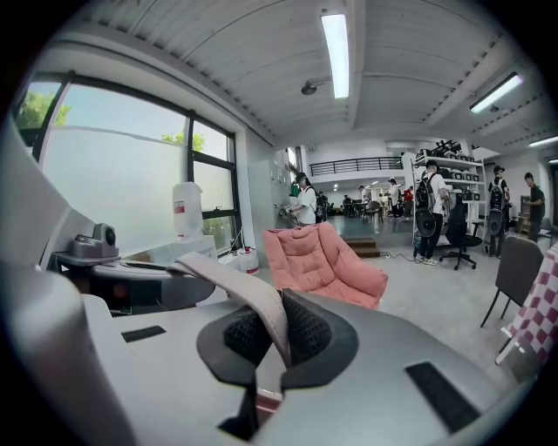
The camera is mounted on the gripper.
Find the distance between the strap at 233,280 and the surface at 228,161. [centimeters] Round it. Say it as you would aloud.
two hundred fifty-one centimetres
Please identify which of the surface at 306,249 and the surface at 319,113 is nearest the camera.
the surface at 306,249
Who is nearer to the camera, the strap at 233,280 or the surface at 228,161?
the strap at 233,280
